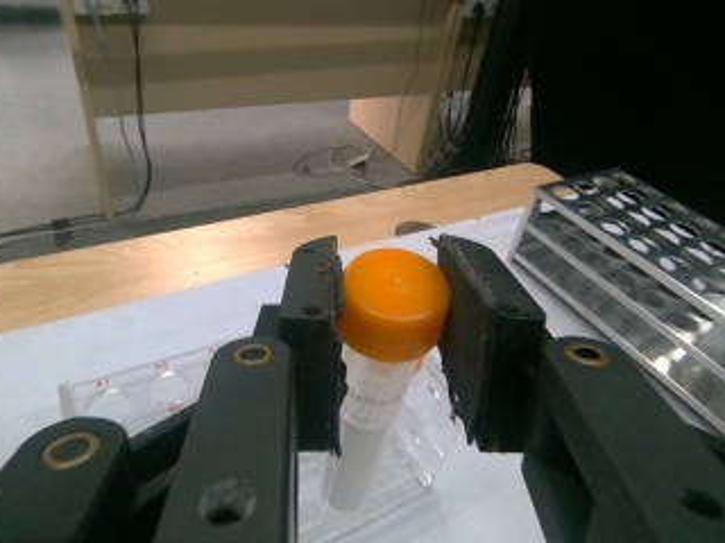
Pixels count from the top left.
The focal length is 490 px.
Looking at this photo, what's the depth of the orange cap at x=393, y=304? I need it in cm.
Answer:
9.8 centimeters
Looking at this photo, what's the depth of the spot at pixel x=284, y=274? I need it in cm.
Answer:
37.3 centimeters
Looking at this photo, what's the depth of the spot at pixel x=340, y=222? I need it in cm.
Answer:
47.5 centimeters
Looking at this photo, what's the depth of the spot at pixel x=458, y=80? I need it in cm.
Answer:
173.5 centimeters
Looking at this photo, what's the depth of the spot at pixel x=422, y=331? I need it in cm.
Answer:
9.7 centimeters
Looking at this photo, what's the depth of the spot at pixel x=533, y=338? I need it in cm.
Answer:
8.0 centimeters
